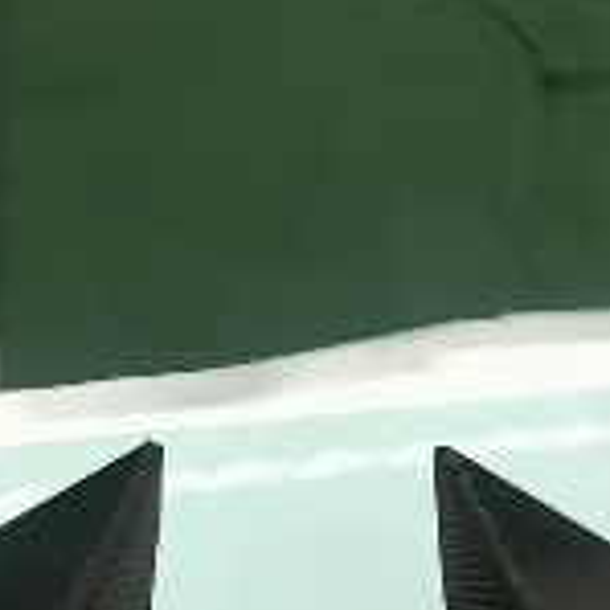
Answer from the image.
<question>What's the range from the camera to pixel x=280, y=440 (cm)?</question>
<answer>Around 34.3 cm.</answer>
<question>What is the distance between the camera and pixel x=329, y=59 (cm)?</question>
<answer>I'd estimate 33.8 cm.</answer>
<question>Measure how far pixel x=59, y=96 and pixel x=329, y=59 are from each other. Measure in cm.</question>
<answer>approx 9.1 cm</answer>
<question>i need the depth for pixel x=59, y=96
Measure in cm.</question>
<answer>Estimated at 31.2 cm.</answer>
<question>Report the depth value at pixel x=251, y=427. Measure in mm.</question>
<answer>Roughly 339 mm.</answer>
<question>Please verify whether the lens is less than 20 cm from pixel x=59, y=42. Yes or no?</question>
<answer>No</answer>
